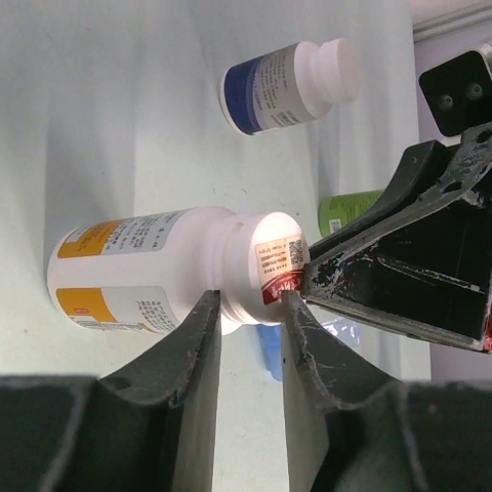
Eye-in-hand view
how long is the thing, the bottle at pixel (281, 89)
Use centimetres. 9.3 cm
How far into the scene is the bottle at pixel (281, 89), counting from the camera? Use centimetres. 28.1 cm
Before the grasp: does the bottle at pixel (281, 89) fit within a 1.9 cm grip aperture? no
